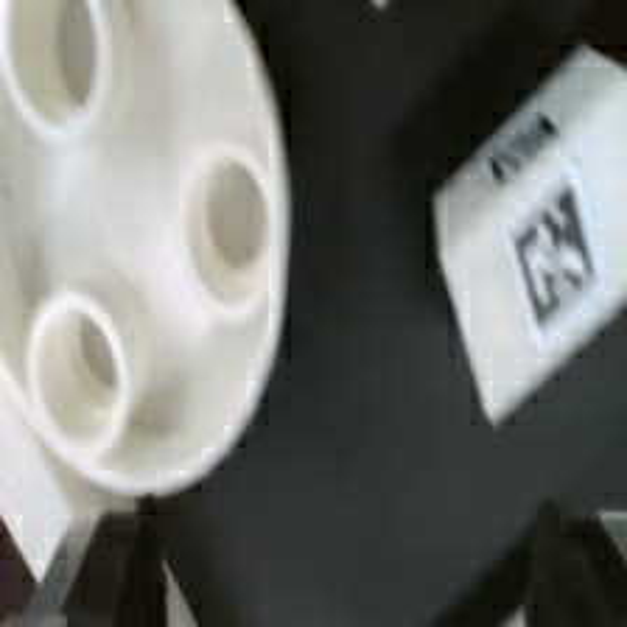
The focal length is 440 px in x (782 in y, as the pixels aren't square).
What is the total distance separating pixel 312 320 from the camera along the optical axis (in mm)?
177

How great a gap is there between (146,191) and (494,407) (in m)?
0.126

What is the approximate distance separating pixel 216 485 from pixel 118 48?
0.332 feet

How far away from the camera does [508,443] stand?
0.189 metres

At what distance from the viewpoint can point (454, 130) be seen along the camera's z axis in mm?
168

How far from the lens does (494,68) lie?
165 millimetres

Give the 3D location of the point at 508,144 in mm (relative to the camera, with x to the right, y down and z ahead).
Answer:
(67, -33, 157)

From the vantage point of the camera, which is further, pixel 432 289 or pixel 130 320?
pixel 432 289

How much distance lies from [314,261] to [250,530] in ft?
0.236

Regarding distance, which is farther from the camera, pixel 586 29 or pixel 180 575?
pixel 180 575

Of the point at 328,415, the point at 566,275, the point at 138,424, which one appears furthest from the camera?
the point at 328,415

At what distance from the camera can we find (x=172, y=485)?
0.157 metres

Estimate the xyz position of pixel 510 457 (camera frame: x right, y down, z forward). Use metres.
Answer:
(0.083, 0.036, 0.190)

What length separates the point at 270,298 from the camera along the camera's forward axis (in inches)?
5.72

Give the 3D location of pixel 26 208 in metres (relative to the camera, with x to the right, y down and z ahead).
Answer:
(-0.101, -0.020, 0.154)

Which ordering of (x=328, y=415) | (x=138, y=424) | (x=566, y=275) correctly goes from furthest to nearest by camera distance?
(x=328, y=415) > (x=138, y=424) > (x=566, y=275)

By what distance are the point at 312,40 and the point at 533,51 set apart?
0.269 ft

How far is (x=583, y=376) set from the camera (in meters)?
0.186

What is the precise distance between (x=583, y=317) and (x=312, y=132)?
9.9 centimetres

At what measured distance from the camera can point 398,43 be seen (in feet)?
0.533

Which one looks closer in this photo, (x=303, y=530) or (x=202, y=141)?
(x=202, y=141)

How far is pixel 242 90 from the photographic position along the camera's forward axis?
150 mm

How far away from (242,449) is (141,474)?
0.042 meters
